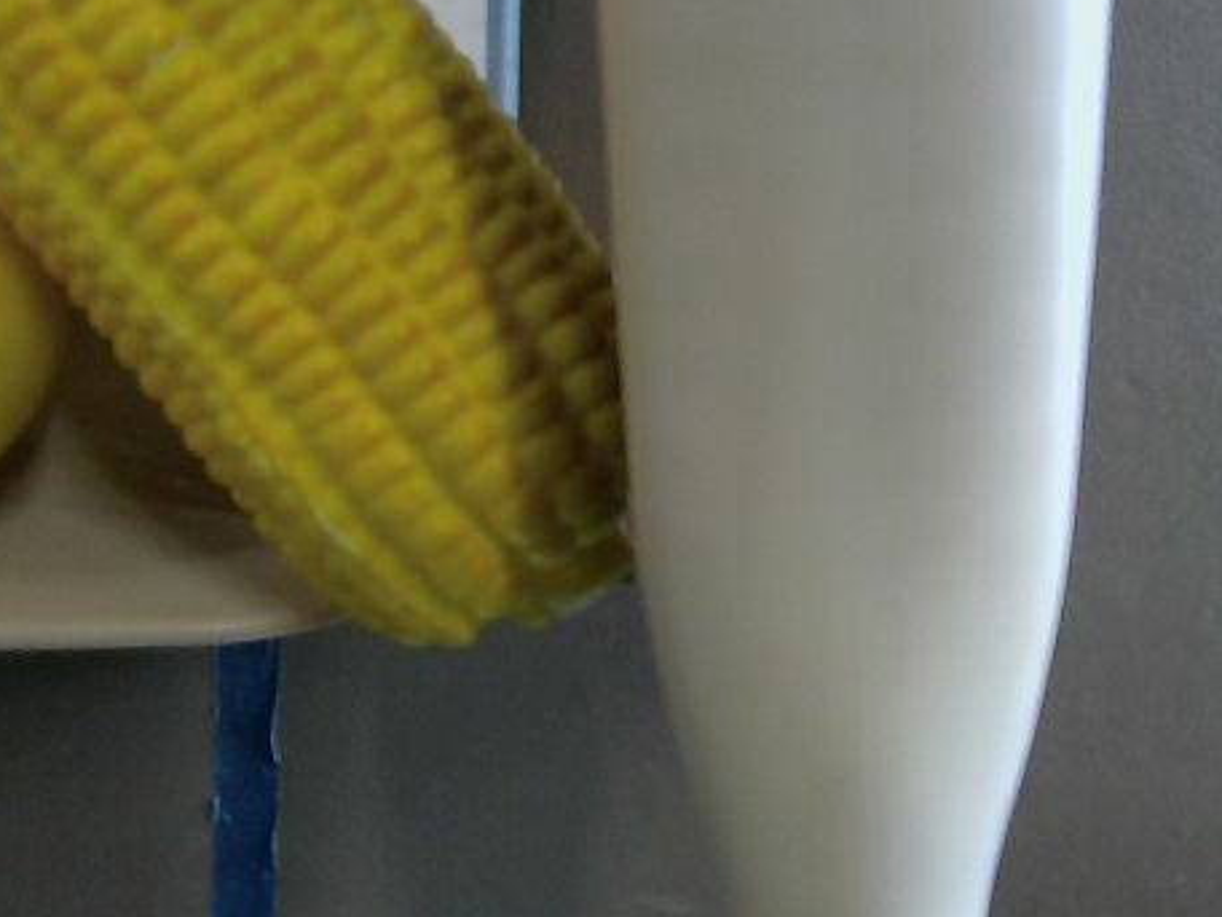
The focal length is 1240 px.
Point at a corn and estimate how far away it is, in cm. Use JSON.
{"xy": [261, 231], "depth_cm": 11.0}
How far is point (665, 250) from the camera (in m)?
0.106
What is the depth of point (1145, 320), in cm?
20.1
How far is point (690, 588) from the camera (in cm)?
11.0
